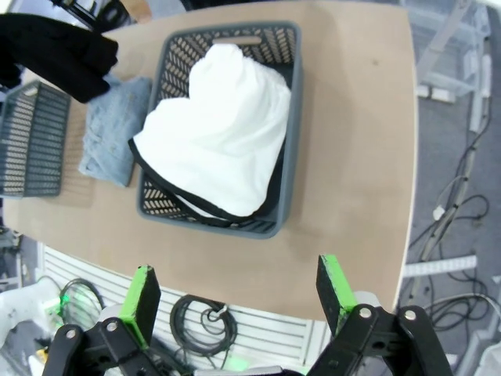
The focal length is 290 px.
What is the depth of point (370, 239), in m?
0.431
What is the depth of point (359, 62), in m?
0.439
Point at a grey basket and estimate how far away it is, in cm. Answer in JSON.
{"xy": [35, 110], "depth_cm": 52.7}
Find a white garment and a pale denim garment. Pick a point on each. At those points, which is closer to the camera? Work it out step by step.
White garment: pixel (213, 142), depth ≈ 34.9 cm
Pale denim garment: pixel (117, 113), depth ≈ 51.2 cm
Comparison: 34.9 < 51.2
Closer to the camera: white garment
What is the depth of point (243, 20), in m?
0.504
